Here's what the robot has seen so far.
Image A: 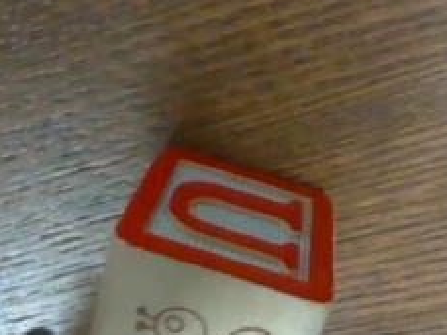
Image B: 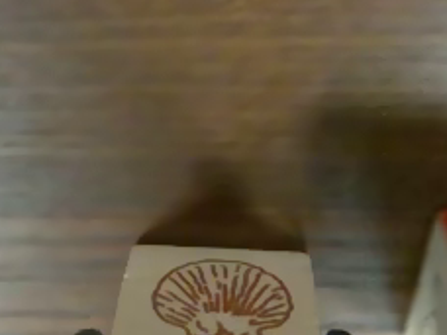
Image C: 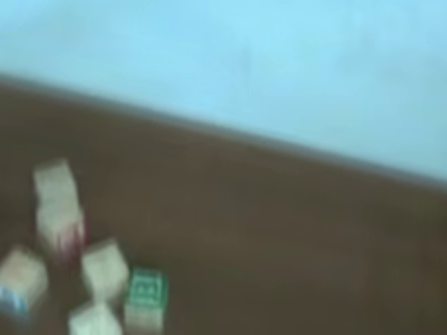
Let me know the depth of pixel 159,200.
0.601 meters
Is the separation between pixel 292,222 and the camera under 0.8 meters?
yes
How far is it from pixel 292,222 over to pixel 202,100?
0.152 meters
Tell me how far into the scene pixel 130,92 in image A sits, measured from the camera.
0.105 meters
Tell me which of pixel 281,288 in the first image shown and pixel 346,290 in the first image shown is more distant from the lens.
pixel 346,290 in the first image shown
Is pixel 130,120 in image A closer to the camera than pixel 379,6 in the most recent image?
yes
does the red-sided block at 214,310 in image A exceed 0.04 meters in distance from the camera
yes
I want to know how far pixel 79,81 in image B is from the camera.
0.095 meters
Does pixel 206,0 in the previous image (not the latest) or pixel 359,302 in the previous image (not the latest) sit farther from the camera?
pixel 359,302 in the previous image (not the latest)
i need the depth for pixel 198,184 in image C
0.618 meters
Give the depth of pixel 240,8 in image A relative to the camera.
0.096 meters
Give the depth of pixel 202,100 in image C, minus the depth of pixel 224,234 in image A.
0.554 meters
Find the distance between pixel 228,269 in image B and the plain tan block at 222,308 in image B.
0.009 meters
